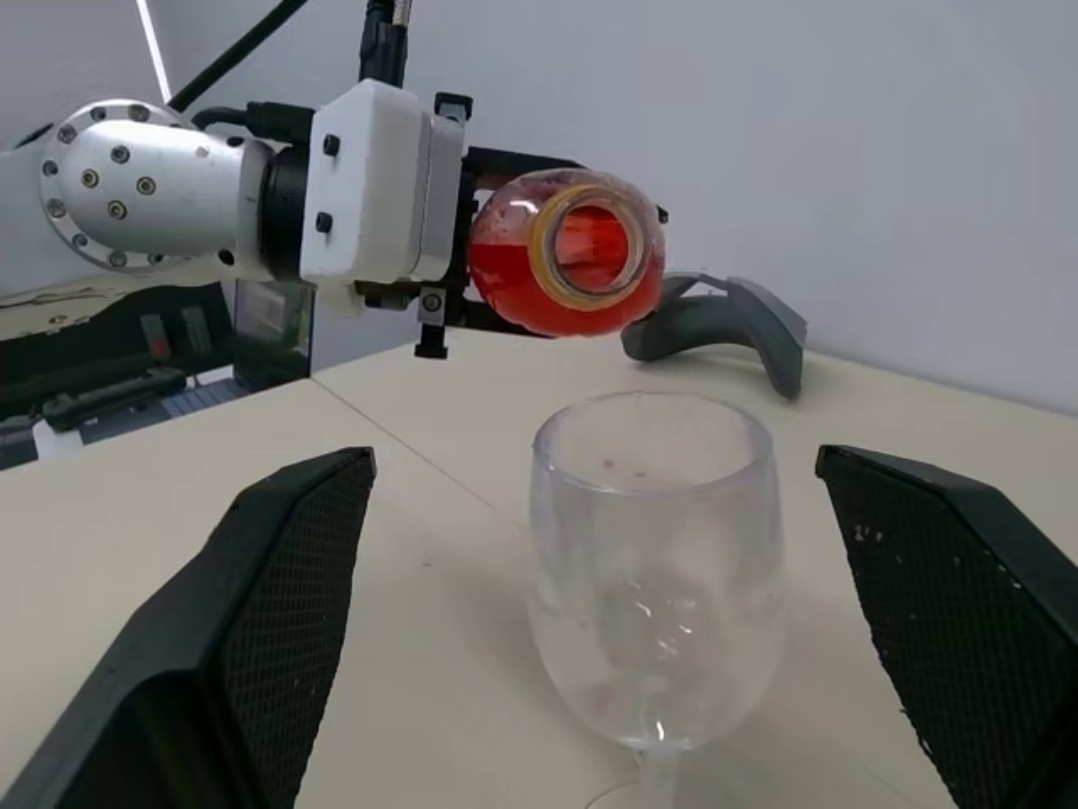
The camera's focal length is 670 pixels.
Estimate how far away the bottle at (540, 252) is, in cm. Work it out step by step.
Real span ≈ 5.5 cm
Edges: (470, 252), (664, 252)
Span in the image = 664 - 470 = 194 px
Depth = focal length × real span / span in the image = 670 × 5.5 / 194 = 19.0 cm
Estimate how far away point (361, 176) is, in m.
0.180
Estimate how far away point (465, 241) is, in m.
0.203
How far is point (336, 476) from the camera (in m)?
0.086
